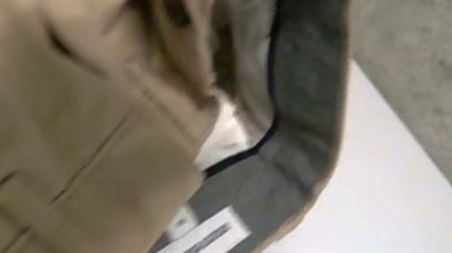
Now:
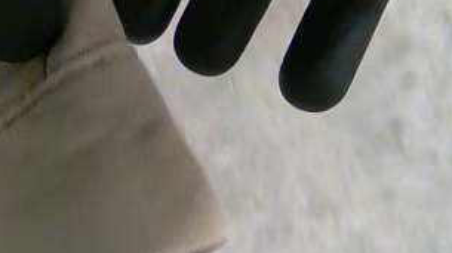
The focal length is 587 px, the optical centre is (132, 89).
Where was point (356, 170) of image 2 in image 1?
out of view
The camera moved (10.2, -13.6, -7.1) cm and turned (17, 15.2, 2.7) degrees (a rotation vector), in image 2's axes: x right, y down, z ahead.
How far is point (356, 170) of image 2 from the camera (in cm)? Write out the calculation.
In image 1: out of view, so can't triangulate
Depth by eye ~ 59.7 cm
